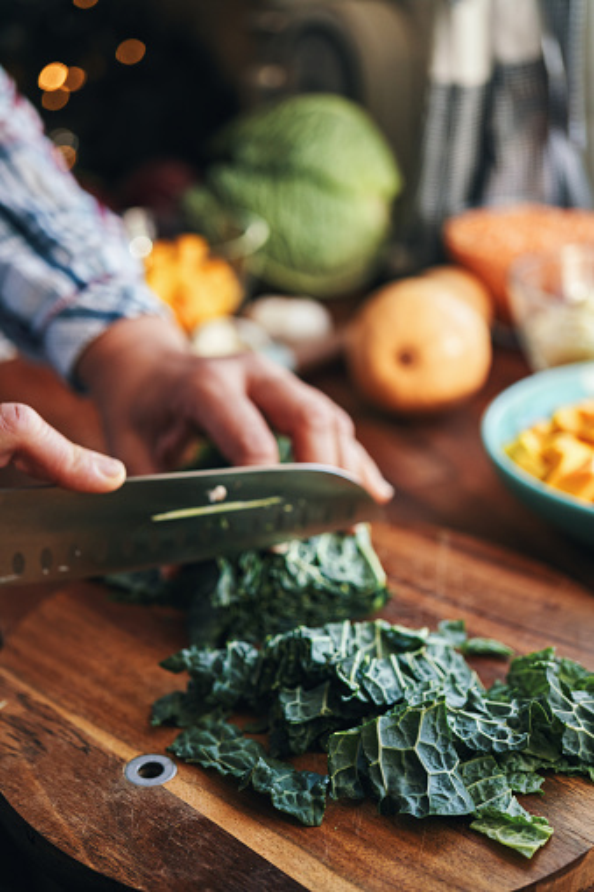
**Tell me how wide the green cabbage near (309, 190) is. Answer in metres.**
0.177 metres

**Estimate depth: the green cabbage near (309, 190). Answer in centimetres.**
116.9 centimetres

